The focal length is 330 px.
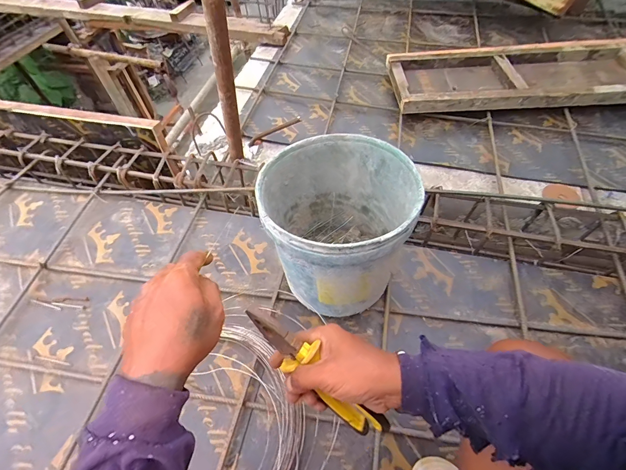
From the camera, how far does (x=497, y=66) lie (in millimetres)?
1276

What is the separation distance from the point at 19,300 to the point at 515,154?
5.294ft

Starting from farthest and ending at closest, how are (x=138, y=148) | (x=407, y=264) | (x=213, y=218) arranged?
(x=138, y=148)
(x=213, y=218)
(x=407, y=264)

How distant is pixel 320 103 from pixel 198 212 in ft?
2.240

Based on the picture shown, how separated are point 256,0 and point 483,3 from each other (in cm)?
130.4

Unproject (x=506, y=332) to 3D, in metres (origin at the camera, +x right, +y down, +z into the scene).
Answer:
(0.466, 0.236, 0.786)

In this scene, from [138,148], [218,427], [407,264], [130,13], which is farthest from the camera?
[130,13]

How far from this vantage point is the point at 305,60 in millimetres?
1504

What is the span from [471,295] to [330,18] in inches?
63.10

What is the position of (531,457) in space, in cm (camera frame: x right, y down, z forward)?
(20.6, 21.0, 30.7)

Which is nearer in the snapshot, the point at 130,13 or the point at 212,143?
the point at 212,143

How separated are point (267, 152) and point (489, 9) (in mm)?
1334

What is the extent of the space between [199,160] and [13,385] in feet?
2.482

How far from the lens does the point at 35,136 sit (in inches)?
48.23

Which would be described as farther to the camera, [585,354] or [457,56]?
[457,56]

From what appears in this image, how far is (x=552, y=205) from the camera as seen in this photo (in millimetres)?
937

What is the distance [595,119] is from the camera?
4.218ft

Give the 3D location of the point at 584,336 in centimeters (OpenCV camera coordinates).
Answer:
(65.0, 24.4, 78.1)

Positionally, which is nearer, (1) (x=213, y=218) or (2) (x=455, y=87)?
(1) (x=213, y=218)

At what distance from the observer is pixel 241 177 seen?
1.151 metres

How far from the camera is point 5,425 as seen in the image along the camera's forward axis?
0.703m

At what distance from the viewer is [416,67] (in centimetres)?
128.1

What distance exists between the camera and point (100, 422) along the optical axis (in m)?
0.231
